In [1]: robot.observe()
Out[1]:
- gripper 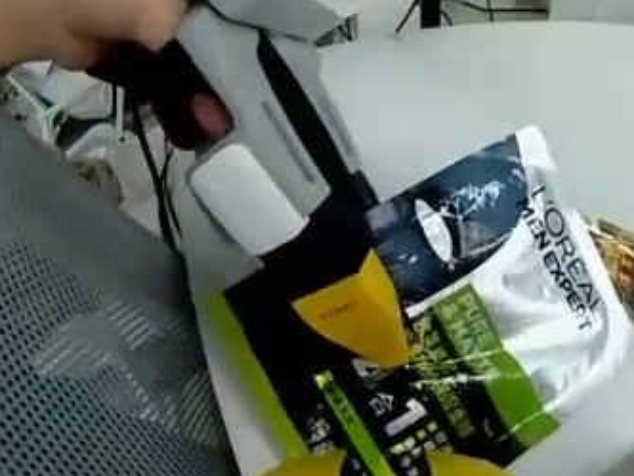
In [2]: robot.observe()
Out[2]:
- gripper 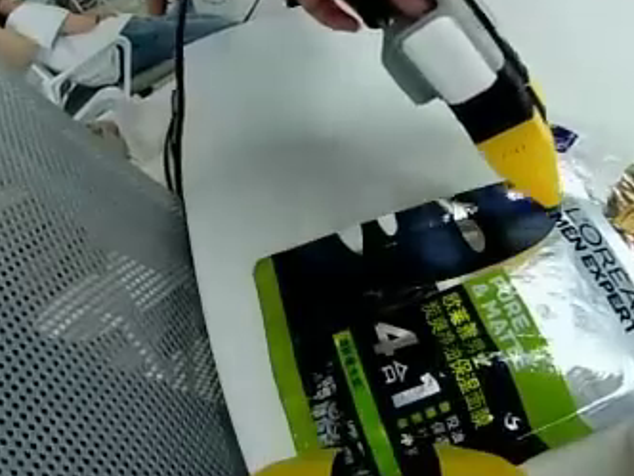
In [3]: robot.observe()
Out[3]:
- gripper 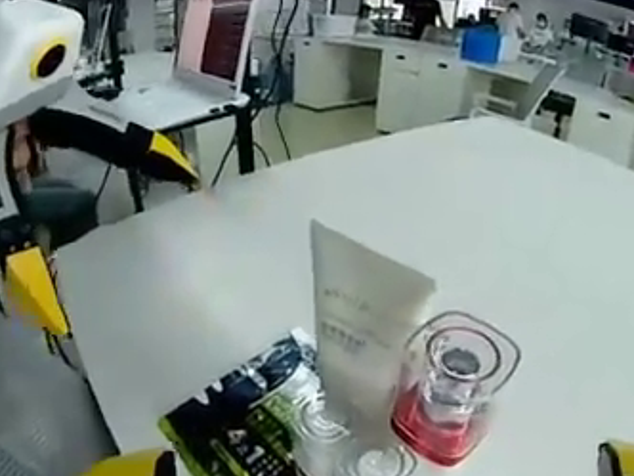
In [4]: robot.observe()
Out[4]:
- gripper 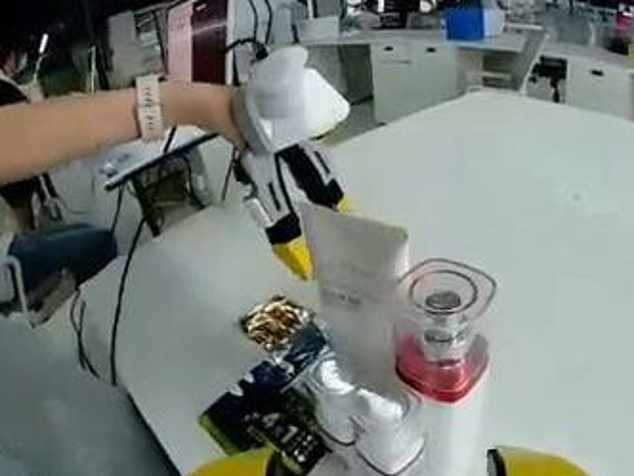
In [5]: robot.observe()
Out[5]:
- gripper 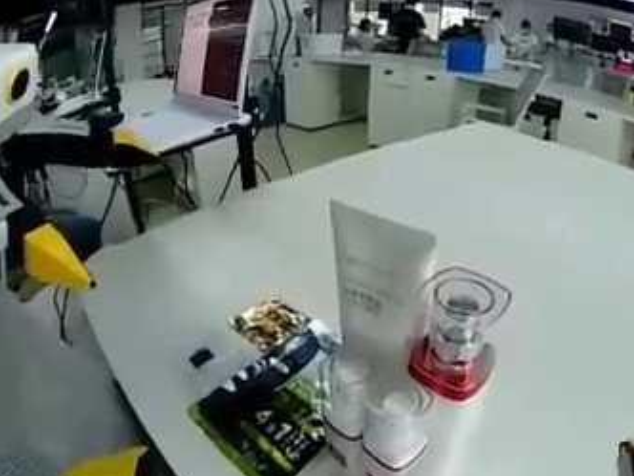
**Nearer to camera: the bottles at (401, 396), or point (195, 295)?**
the bottles at (401, 396)

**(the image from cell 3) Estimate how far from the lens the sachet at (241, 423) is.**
0.279 metres

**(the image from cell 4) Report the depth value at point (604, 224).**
0.429 metres

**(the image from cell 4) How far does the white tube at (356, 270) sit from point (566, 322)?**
0.258 metres

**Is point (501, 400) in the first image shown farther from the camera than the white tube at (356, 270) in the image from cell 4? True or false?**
false

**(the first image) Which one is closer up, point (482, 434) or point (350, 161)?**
point (482, 434)

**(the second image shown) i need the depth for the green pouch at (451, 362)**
0.126 metres

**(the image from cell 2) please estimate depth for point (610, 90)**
0.221 metres

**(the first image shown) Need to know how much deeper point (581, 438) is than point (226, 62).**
0.023 metres

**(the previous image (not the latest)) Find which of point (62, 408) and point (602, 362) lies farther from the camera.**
point (62, 408)

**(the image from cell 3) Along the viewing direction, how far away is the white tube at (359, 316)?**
0.159 metres

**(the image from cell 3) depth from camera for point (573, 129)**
1.896 metres

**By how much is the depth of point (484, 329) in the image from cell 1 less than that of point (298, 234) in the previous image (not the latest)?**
0.225 metres

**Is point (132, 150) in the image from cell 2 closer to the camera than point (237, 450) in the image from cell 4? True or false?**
false

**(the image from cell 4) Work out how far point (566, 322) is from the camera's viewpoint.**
0.315 metres

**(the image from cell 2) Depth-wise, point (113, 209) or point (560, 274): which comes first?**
point (560, 274)

